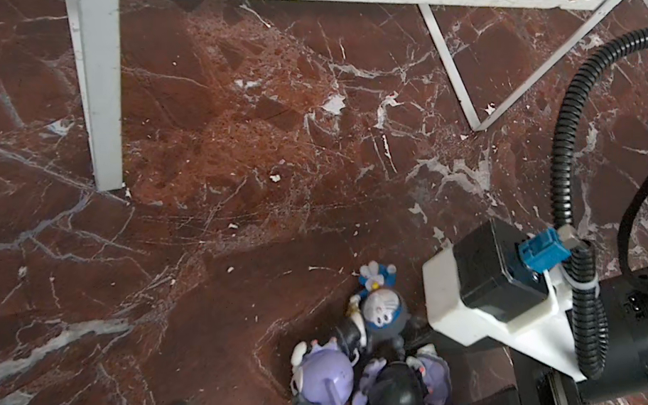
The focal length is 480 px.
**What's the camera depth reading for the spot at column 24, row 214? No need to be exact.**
29cm

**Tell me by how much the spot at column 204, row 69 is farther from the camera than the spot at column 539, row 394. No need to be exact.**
13cm

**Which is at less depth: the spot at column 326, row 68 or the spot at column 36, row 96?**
the spot at column 36, row 96

